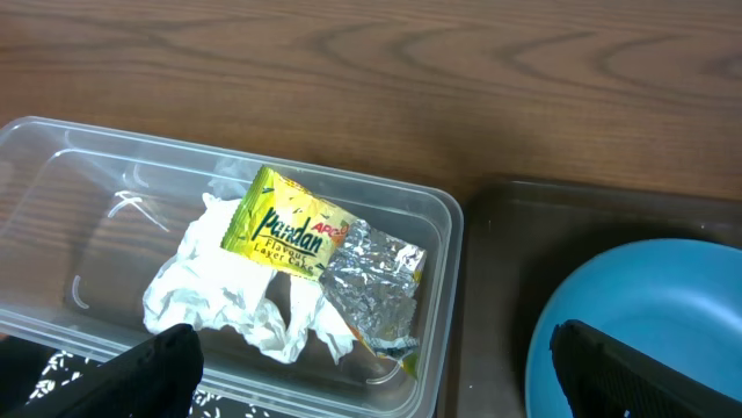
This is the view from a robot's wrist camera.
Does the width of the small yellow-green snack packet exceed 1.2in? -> yes
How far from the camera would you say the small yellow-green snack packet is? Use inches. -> 9.5in
